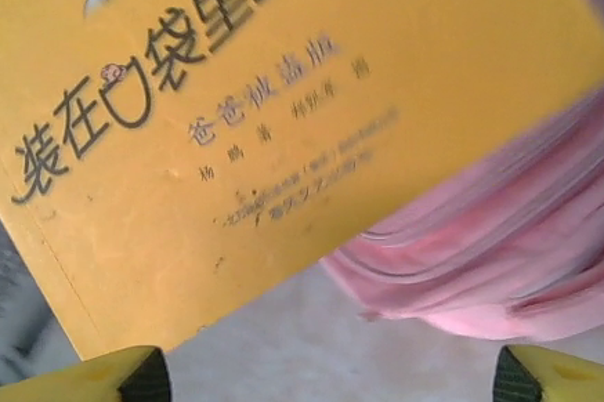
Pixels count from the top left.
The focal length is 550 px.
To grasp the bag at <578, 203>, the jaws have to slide right.
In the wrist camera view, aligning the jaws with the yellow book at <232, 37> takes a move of 22 millimeters to the left and 45 millimeters up.
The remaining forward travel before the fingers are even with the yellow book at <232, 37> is 56 millimeters.
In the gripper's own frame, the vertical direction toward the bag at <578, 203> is down.
